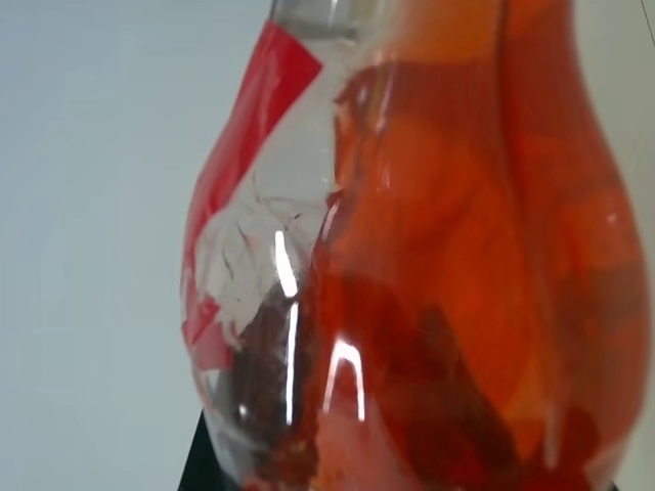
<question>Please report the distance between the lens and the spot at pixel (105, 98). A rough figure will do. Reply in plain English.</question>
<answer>Close to 30 cm.</answer>
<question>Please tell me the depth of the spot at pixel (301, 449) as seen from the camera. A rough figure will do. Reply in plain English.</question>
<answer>Depth: 7 cm.</answer>
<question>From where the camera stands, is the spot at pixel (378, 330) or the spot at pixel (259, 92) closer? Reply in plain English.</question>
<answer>Closer: the spot at pixel (378, 330)</answer>
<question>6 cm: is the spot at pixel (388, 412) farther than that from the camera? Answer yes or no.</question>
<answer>yes</answer>
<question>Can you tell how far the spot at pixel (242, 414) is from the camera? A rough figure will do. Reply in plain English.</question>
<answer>The camera is 7 cm from the spot at pixel (242, 414).</answer>
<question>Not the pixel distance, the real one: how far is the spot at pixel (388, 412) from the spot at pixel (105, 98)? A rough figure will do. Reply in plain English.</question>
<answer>32 cm</answer>
